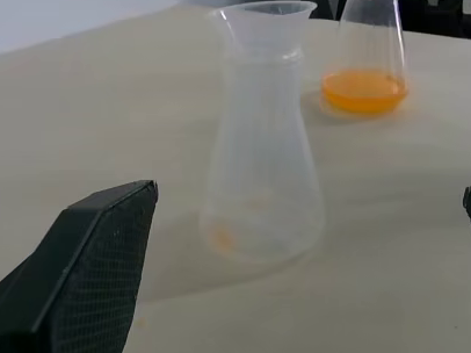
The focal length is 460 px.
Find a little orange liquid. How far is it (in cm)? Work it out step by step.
Pixel: (363, 92)
Edges: (323, 91), (406, 91)
Apparent span = 406 - 323 = 83 px
True span ≈ 8.3 cm
Distance = focal length · true span / apparent span = 460 · 8.3 / 83 = 46.0 cm
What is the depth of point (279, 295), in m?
0.251
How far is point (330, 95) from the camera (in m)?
0.464
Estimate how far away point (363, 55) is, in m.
0.439
